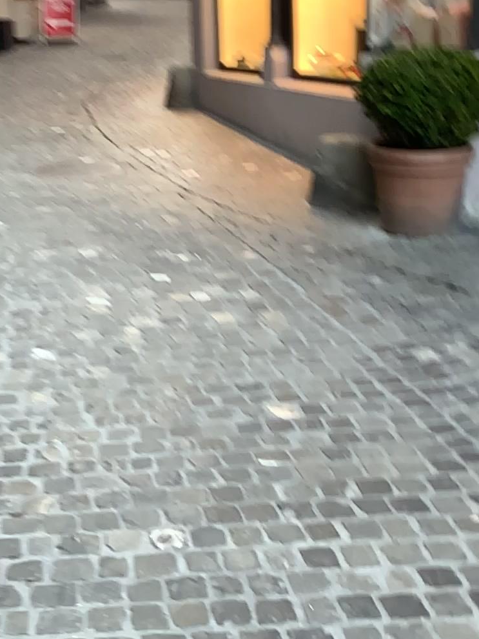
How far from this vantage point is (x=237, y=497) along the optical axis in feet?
9.28

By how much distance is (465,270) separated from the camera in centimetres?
475

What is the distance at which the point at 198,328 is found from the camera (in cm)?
403

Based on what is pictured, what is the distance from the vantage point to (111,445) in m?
3.12

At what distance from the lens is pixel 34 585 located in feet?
7.79

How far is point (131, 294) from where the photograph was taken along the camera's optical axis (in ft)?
14.3

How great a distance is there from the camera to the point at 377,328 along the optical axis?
4.08 meters

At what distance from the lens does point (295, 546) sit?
8.50 ft

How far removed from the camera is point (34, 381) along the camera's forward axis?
3.55 meters

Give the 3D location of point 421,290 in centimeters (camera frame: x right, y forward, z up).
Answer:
(78, 451, 13)
